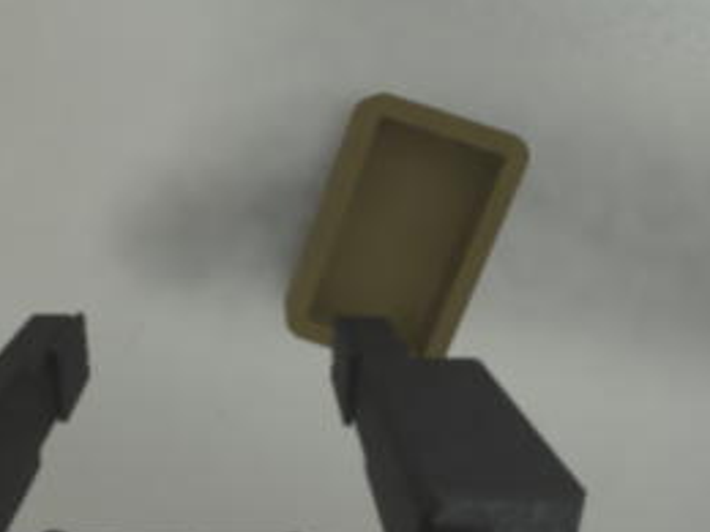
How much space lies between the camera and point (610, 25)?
0.200m

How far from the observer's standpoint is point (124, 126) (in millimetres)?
178

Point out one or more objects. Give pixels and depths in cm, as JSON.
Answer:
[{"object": "tray", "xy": [405, 222], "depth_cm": 20.3}]

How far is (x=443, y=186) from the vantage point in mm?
202

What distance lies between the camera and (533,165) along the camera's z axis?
20.9cm
